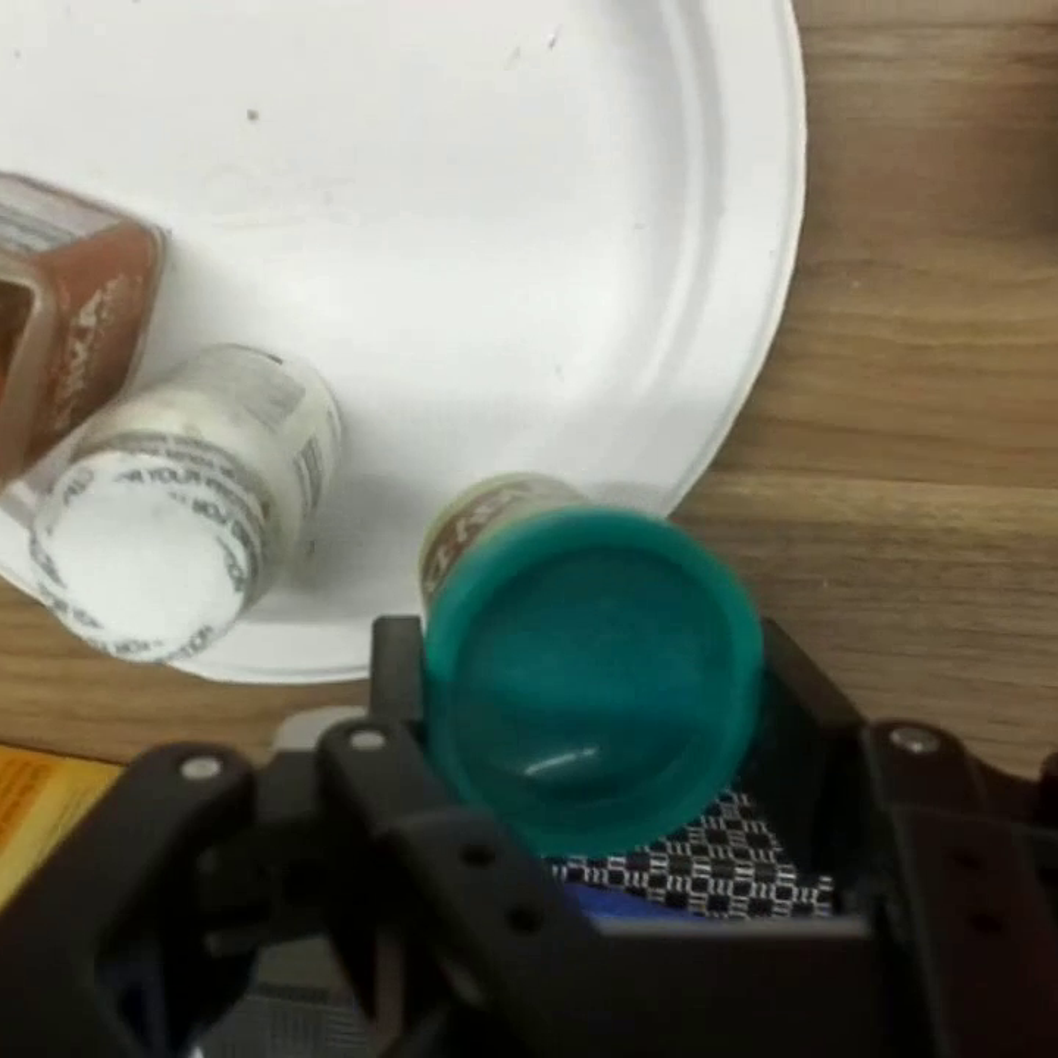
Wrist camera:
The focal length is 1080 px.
Give me the range from the camera to the plate at <470, 188>. Answer in inches. Reply in plain English.
The depth at the plate at <470, 188> is 9in.
Range to the white bottle at <171, 523> in inches? Reply in plain English.
The distance between the lens and the white bottle at <171, 523> is 7in.
Quick one: is the white bottle at <171, 523> under 4in wide? Yes or no?
yes
Can you estimate how wide the teal-lidded jar at <594, 626> actually is in inches? Reply in plain English.
The physical width of the teal-lidded jar at <594, 626> comes out to 2in.
